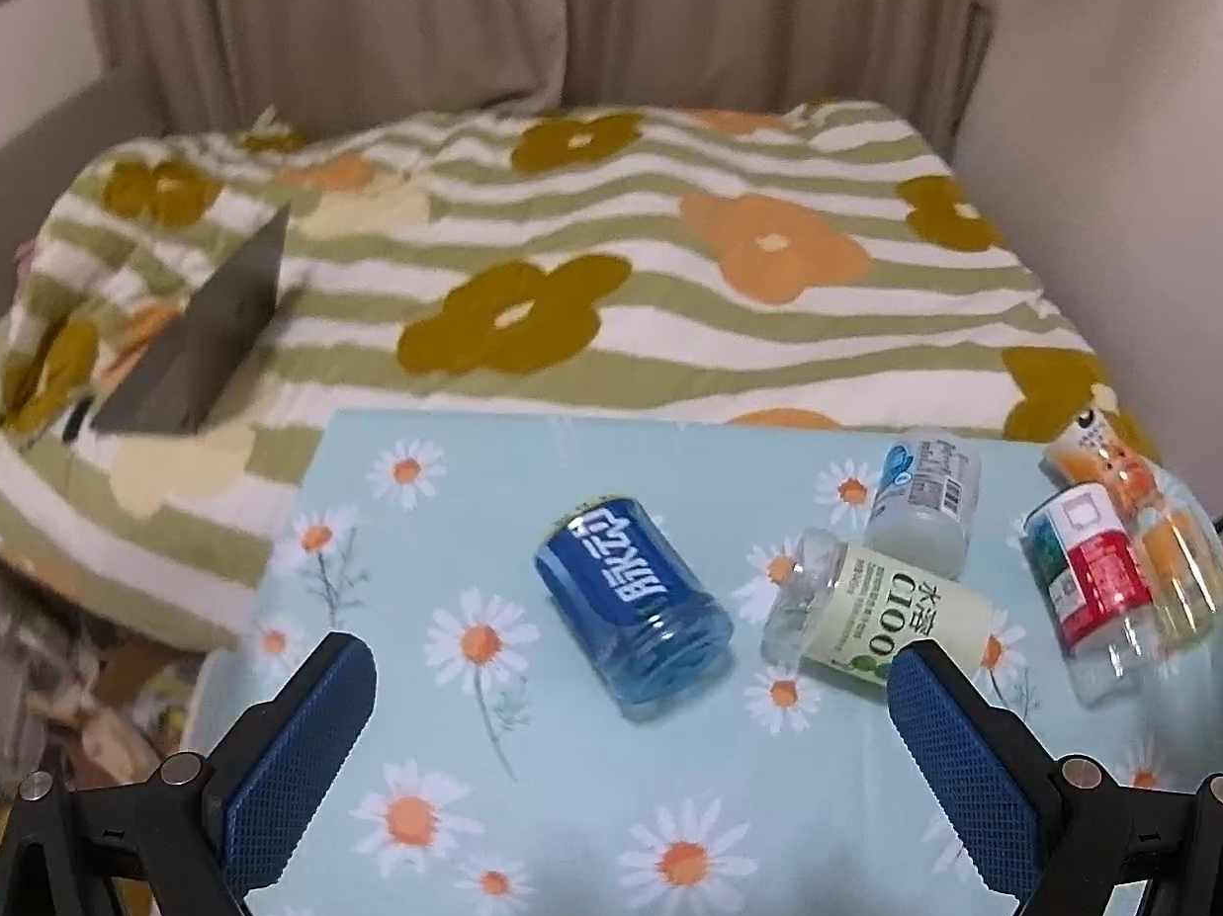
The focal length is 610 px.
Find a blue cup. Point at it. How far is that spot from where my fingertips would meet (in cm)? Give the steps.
Where the fingertips would meet: at (633, 625), depth ≈ 13.1 cm
Blue cup: at (634, 618), depth ≈ 25.8 cm
Forward = object depth - fingertip depth = 25.8 - 13.1 = 12.7 cm
Right of the fingertips ≈ 0.0 cm
Down from the fingertips ≈ 3.0 cm
Distance = √(forward² + right² + down²) = √(12.7² + 0.0² + 3.0²) = 13.0 cm
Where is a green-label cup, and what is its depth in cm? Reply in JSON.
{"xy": [876, 623], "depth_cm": 25.7}
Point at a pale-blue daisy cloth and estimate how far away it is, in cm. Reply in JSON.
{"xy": [639, 850], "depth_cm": 24.5}
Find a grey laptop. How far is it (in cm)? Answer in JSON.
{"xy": [204, 346], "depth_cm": 59.5}
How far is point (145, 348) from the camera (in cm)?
73.9
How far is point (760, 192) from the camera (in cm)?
95.2
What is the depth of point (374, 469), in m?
0.38
